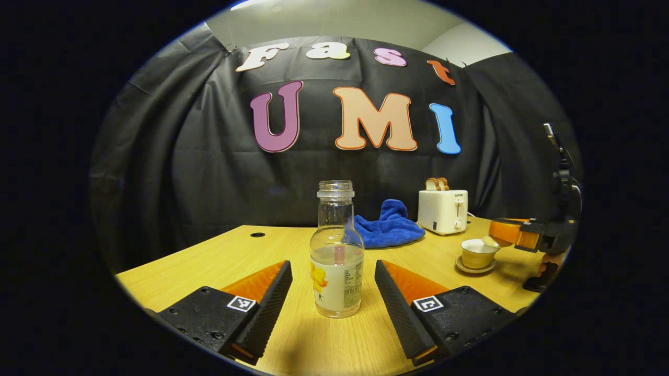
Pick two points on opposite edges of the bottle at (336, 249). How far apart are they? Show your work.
Physical span ≈ 5.3 cm
Opposite edges: (310, 249), (364, 249)
Span in pixels = 364 - 310 = 54 px
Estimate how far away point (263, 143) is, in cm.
59.5
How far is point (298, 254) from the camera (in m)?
0.374
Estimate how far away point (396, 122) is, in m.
0.596
